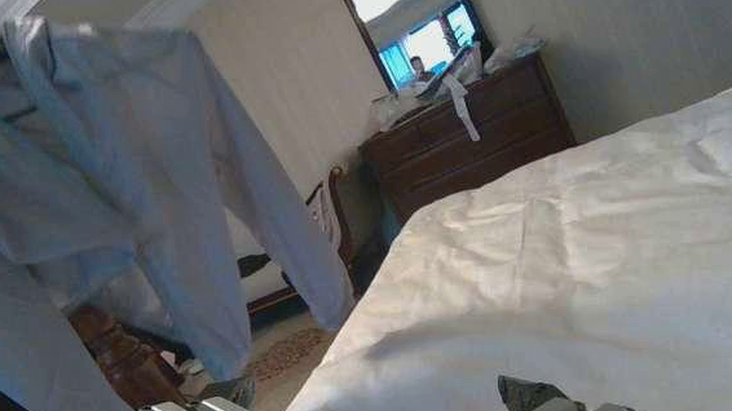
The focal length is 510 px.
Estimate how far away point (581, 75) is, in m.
3.103
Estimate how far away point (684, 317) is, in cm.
56.7
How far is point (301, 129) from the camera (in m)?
3.820
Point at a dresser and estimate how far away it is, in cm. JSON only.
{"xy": [424, 160], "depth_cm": 313.5}
